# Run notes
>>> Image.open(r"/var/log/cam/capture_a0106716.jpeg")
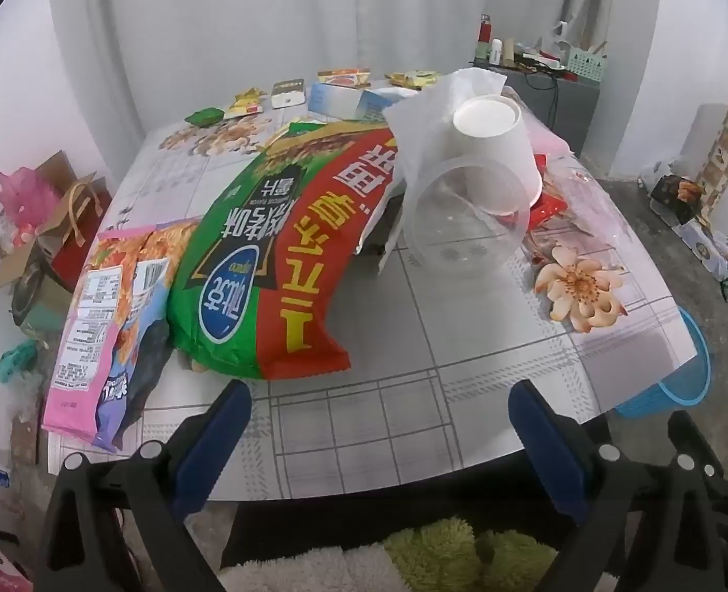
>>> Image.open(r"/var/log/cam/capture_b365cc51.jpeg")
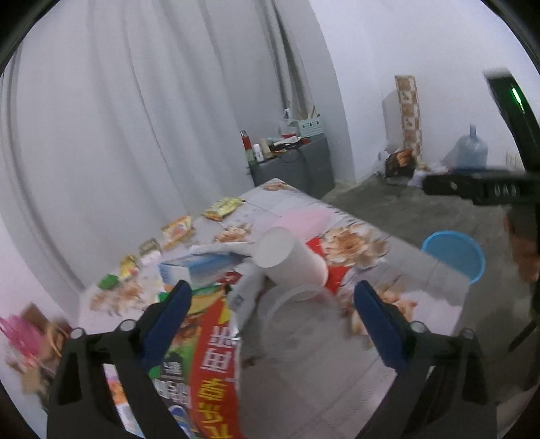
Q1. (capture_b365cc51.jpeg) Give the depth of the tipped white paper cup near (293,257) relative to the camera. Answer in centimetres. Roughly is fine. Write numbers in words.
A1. Twenty-two centimetres

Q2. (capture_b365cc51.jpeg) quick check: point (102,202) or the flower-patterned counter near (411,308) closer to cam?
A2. The flower-patterned counter near (411,308)

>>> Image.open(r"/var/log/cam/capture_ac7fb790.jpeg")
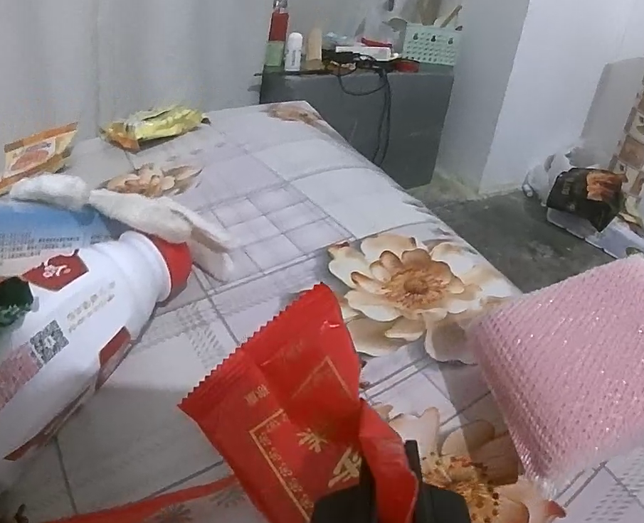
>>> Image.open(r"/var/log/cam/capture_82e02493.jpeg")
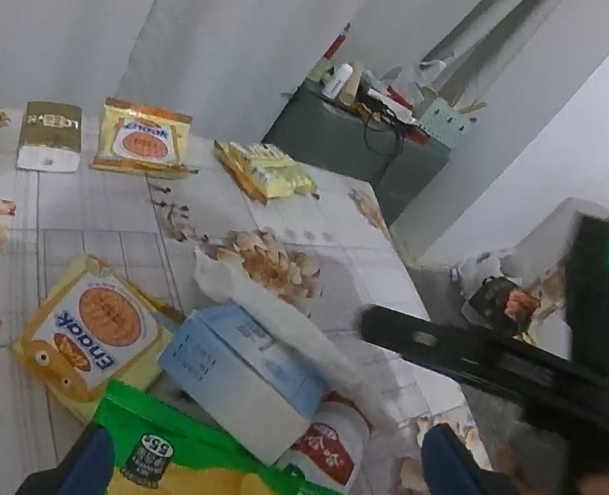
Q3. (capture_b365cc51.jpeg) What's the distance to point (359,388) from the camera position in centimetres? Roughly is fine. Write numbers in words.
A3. Fifteen centimetres

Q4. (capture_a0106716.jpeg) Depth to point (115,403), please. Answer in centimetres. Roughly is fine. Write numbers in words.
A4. Sixteen centimetres

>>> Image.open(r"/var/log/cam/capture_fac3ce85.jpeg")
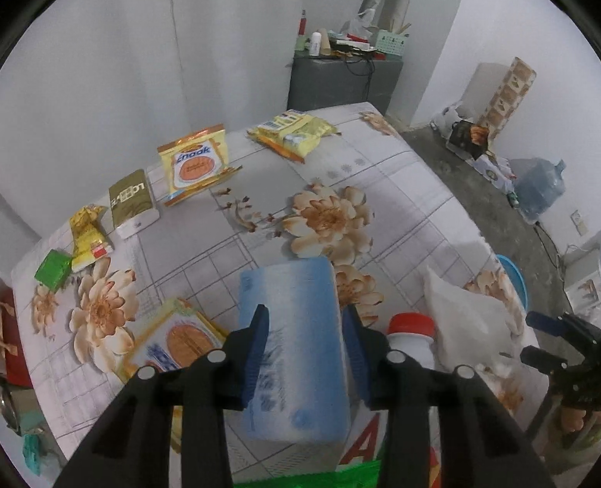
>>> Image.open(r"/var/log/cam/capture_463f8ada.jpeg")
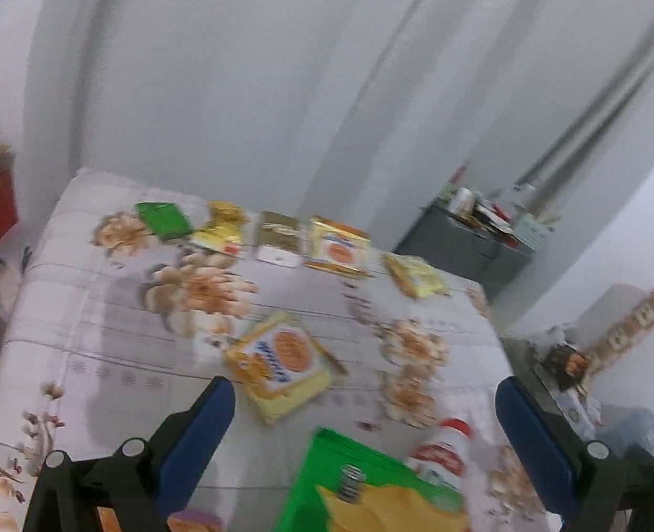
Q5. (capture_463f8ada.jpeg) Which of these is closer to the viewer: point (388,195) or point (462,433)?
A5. Point (462,433)

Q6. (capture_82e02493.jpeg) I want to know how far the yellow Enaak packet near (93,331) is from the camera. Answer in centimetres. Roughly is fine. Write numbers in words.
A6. Twenty-three centimetres

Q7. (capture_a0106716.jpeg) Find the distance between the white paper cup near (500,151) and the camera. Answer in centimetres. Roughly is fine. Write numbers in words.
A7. Twenty centimetres

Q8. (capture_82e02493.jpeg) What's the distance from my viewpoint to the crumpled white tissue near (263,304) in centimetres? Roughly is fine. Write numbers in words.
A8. Twenty-four centimetres

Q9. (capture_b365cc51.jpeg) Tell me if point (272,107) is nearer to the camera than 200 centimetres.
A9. Yes

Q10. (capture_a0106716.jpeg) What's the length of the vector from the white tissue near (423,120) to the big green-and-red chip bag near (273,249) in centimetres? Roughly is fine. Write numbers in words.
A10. Eleven centimetres

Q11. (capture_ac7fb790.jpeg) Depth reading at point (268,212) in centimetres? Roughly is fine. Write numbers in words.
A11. Thirty-one centimetres

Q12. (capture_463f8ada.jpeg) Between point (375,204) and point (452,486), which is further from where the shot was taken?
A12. Point (375,204)

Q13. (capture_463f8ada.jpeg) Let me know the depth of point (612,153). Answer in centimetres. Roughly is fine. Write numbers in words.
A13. Ninety-eight centimetres

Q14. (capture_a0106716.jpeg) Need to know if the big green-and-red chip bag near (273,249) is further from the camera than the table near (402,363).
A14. No

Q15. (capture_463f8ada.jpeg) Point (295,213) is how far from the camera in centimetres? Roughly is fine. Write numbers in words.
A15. One hundred six centimetres

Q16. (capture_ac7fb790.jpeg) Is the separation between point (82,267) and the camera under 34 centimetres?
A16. Yes

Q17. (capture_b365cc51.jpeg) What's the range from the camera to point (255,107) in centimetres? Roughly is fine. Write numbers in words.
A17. One hundred twenty-three centimetres

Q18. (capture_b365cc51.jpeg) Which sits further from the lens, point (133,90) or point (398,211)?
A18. Point (398,211)

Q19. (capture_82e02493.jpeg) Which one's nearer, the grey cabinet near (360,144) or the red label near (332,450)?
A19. The red label

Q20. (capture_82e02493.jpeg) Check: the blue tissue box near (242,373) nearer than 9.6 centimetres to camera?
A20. No

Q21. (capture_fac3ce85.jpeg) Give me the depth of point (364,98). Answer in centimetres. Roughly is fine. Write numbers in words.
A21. Ninety-four centimetres

